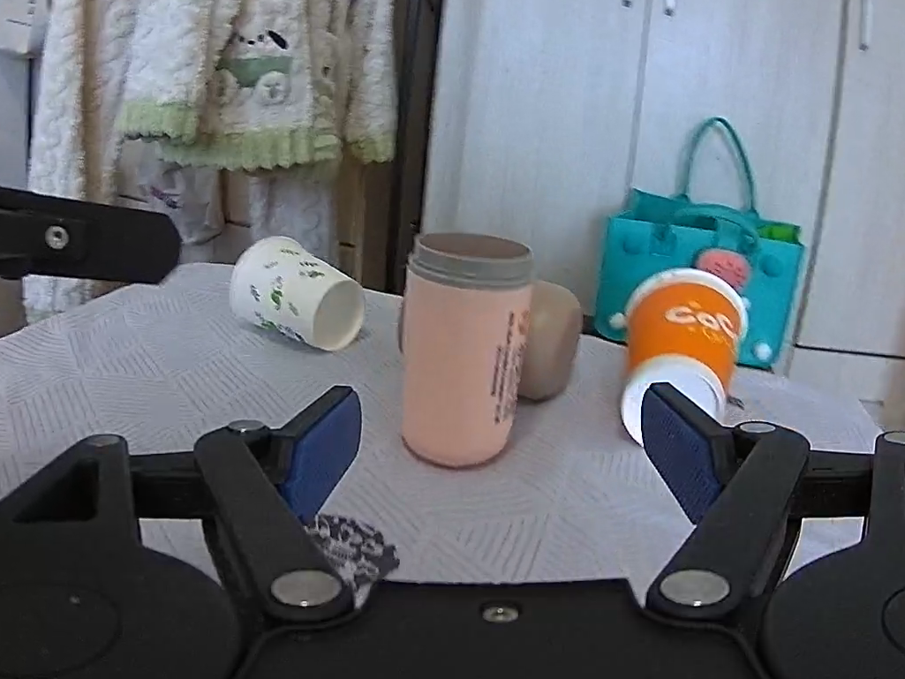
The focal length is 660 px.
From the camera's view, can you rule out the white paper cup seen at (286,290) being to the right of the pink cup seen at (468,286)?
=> yes
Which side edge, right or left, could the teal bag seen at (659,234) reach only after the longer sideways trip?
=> left
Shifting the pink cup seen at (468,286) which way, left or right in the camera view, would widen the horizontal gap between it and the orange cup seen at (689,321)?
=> left
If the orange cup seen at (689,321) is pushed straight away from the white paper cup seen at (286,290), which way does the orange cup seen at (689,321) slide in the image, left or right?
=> right
